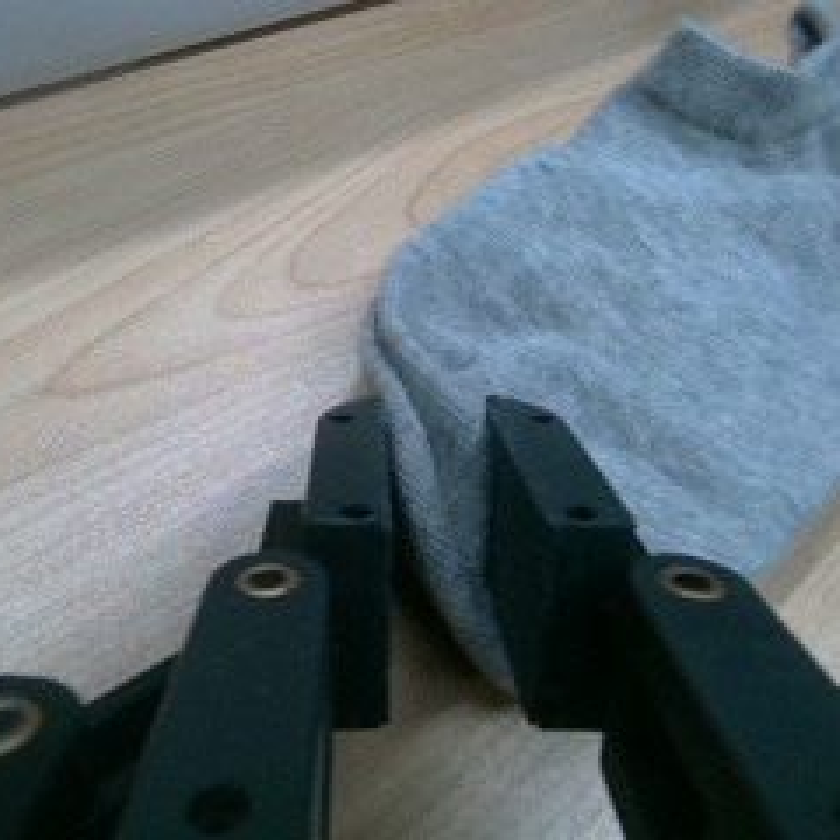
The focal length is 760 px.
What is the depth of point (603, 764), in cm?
7.4
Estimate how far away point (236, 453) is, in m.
0.12
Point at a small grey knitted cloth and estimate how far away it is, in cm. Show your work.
Location: (684, 285)
Edge pixels: (529, 155), (812, 516)
Apparent size = √((812 − 529)² + (516 − 155)²) = 459 px
Physical size ≈ 7.4 cm
Distance from the camera = focal length × physical size / apparent size = 760 × 7.4 / 459 = 12.3 cm
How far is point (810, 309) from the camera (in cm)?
13.6
